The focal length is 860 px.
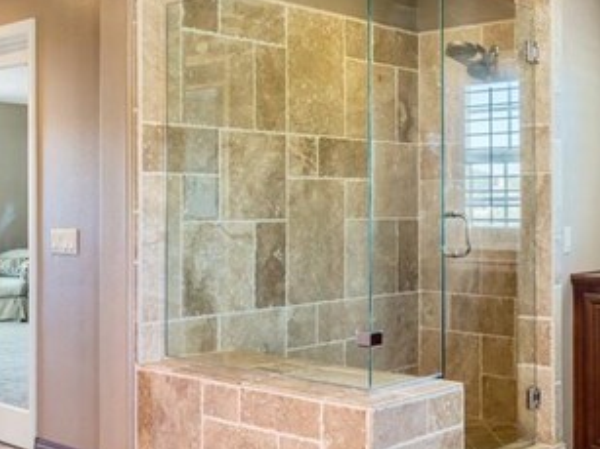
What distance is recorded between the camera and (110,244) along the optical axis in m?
3.87

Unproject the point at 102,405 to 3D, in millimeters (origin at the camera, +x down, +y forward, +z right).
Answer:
(798, 3956, -868)

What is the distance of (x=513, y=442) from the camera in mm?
3862

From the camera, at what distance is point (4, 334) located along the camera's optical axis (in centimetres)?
489

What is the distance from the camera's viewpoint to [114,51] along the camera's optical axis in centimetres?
383

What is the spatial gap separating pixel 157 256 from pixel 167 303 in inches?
8.6

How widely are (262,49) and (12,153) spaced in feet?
5.47

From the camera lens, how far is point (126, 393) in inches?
151

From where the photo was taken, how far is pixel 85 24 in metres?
4.16

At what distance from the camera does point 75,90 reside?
4228 millimetres

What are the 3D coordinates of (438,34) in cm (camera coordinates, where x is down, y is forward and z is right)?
(-88, 391, 64)

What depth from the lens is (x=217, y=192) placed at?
13.1ft

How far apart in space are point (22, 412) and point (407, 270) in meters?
2.24

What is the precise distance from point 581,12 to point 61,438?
3.23m

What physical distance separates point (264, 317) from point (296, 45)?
1313 mm

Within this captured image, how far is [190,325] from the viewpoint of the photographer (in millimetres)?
3934

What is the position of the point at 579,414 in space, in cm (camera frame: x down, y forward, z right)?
(89, 398, 130)

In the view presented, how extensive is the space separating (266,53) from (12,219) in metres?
1.78
